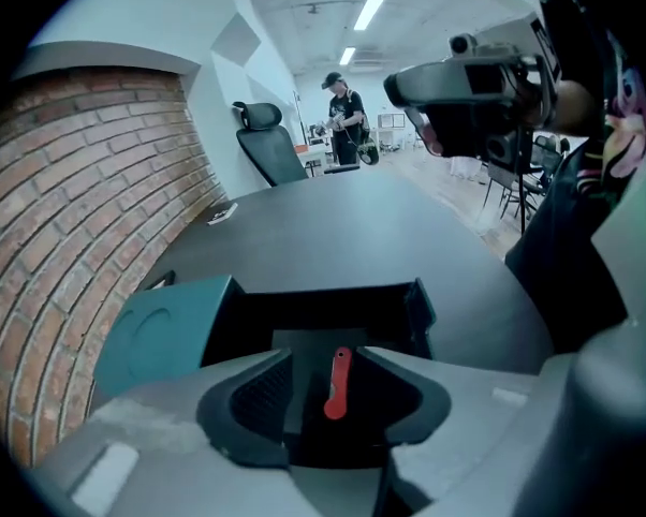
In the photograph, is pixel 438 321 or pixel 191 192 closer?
pixel 438 321

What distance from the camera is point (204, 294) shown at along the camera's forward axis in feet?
0.436

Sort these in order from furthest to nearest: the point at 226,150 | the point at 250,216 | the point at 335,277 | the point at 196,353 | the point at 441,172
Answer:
1. the point at 441,172
2. the point at 226,150
3. the point at 250,216
4. the point at 335,277
5. the point at 196,353

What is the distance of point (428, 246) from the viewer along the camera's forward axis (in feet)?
0.701

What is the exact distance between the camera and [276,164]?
69.3 centimetres

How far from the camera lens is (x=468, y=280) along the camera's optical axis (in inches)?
6.25

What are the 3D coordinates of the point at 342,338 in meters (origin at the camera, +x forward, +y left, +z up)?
(0.155, -0.021, -0.082)

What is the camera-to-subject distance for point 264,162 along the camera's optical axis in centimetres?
63.0

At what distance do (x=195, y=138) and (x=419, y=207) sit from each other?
0.930 meters

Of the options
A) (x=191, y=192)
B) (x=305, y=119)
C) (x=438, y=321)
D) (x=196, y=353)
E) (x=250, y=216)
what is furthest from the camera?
(x=305, y=119)

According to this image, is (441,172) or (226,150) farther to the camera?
(441,172)

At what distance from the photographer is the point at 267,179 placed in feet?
2.173

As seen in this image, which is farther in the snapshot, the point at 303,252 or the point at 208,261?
the point at 208,261

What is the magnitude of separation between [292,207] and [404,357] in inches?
15.39

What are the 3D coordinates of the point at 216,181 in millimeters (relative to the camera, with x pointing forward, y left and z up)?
(693, 539, 396)

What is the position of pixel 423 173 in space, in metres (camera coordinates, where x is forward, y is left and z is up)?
(2.014, -1.466, 1.263)

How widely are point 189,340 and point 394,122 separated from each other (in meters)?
3.938

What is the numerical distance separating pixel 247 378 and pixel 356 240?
227 millimetres

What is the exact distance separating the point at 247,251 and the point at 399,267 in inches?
10.29

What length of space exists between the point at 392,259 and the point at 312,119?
11.461 feet

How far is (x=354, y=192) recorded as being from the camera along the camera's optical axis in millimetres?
396

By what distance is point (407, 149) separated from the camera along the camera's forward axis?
2.878 metres

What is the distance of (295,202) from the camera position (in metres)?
0.420
